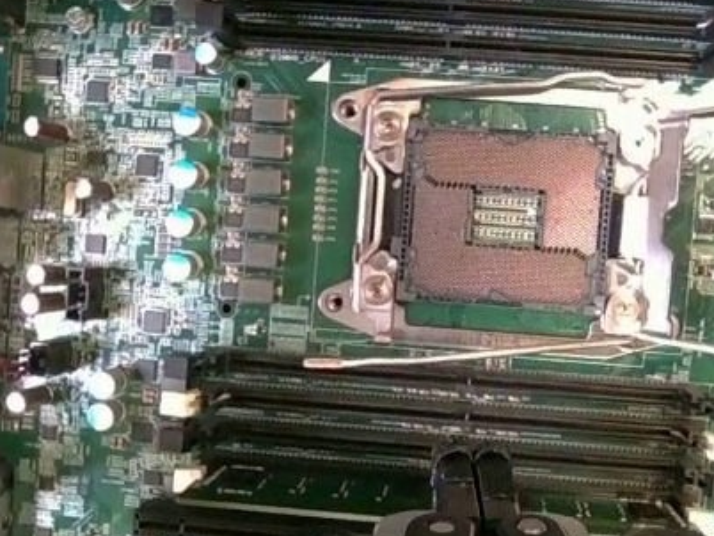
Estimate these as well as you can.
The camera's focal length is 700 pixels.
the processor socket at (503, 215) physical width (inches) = 2.3
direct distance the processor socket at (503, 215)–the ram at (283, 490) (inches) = 3.8
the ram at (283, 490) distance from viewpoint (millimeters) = 185
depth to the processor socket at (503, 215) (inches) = 7.8
